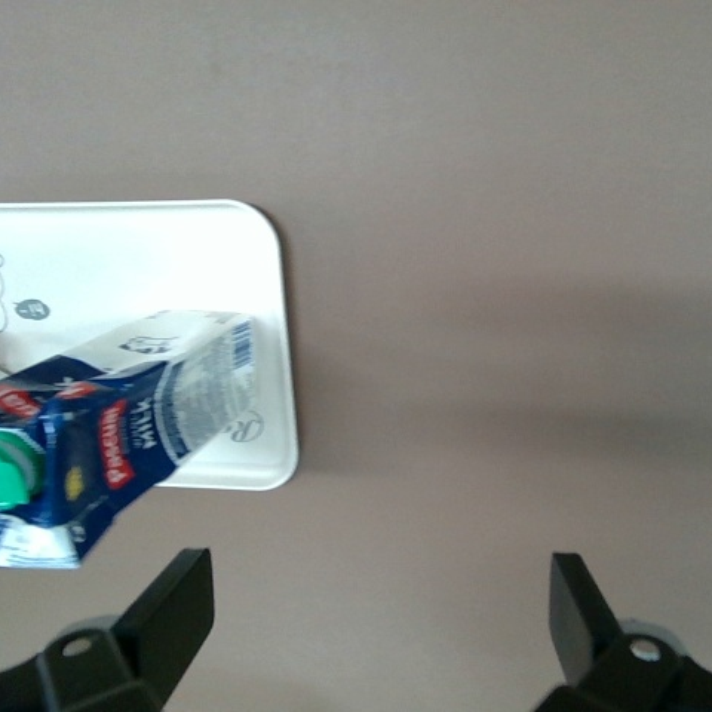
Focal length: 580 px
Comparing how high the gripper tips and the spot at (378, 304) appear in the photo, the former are lower.
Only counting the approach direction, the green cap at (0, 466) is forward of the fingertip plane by 7cm.
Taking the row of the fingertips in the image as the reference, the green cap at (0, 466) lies above it.
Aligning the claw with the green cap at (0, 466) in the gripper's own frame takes 16cm left and 1cm up.
